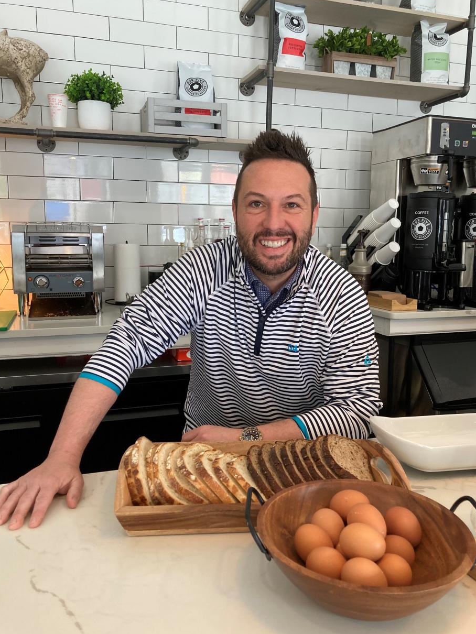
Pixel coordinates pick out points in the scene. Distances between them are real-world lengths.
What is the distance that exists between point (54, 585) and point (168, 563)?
15 centimetres

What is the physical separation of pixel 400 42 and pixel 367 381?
8.40 ft

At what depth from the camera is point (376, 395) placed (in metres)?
1.35

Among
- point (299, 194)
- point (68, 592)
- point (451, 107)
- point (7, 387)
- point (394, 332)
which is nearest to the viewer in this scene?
point (68, 592)

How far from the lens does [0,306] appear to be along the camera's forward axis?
8.46 ft

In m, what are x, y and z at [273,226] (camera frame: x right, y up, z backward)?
(0.09, 0.24, -1.42)

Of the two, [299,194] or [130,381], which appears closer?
[299,194]

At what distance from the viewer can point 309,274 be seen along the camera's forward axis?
1.47 meters

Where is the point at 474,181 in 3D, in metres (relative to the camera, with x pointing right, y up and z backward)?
(1.19, 0.68, -2.71)

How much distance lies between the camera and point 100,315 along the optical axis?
235cm

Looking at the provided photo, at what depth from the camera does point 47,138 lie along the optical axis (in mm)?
2377

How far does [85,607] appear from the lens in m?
0.66

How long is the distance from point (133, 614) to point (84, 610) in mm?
61

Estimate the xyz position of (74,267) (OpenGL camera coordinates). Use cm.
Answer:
(-68, 21, -225)

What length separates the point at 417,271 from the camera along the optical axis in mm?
2573

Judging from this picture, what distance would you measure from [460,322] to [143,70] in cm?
197

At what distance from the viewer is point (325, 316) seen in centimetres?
141

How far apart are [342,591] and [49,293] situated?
1.94 m

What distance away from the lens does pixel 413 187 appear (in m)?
2.75

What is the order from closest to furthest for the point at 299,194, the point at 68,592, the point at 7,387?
the point at 68,592, the point at 299,194, the point at 7,387

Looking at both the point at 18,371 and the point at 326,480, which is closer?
the point at 326,480

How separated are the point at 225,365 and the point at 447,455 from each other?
0.69 metres

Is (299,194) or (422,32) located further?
(422,32)
